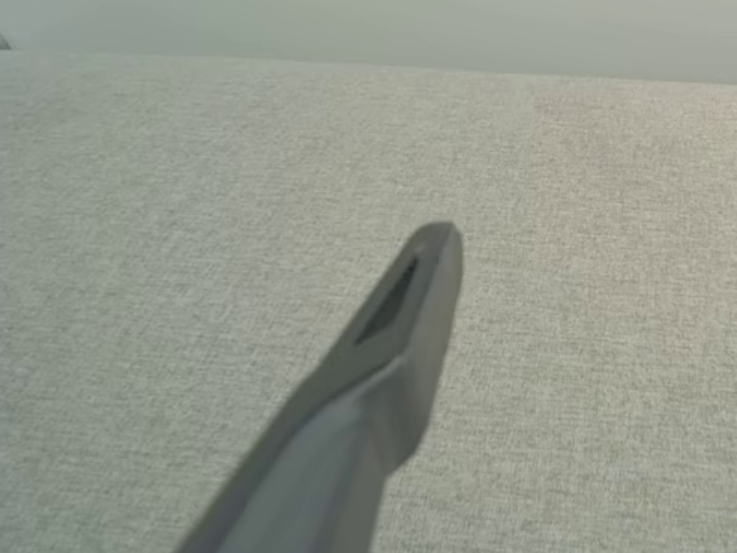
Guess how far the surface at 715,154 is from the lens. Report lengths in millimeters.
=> 353mm
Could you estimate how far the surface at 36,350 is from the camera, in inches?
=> 12.7in
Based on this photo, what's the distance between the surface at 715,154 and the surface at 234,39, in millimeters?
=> 559mm
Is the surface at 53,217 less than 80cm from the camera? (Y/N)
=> Y
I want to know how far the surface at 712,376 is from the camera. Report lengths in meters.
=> 0.252m
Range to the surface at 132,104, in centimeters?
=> 46.8cm
